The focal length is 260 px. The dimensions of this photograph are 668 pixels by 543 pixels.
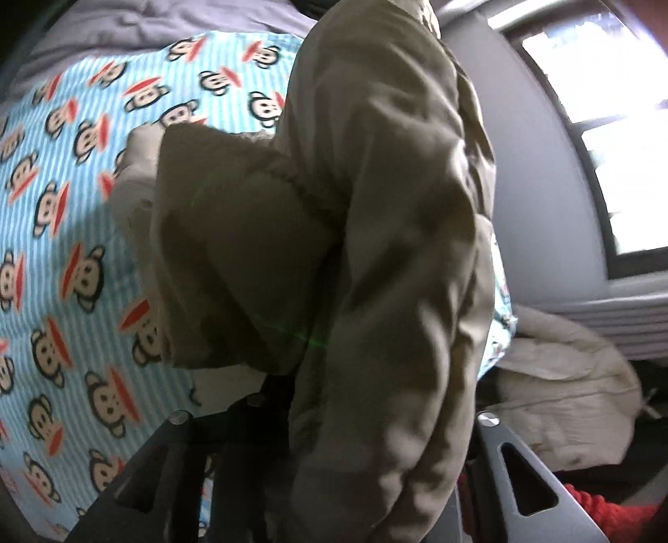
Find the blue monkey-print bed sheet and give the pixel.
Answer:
[62,209]

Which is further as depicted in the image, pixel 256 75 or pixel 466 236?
pixel 256 75

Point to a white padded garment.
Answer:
(564, 376)

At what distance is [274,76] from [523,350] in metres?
1.075

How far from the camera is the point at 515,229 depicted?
2.629ft

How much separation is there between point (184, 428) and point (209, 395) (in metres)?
0.083

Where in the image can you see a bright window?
(605, 125)

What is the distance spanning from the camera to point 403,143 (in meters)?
0.055

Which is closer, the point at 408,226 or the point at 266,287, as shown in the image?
the point at 408,226

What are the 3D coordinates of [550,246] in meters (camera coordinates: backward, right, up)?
(-0.735, 0.835, 0.147)

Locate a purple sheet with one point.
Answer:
(167,34)

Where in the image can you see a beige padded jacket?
(375,209)

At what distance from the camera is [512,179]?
0.772 meters

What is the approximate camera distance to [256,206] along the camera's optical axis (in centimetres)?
7.2

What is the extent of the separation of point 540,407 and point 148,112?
44.90 inches

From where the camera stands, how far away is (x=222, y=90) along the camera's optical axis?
287 mm

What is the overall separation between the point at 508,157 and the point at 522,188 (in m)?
0.136

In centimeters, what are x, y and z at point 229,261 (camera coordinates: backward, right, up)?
(-7.7, -3.4, 0.7)

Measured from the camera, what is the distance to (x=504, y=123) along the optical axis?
0.729m

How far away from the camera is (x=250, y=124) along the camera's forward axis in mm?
309

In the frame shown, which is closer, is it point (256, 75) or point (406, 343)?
point (406, 343)

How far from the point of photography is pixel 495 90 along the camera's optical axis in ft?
2.295
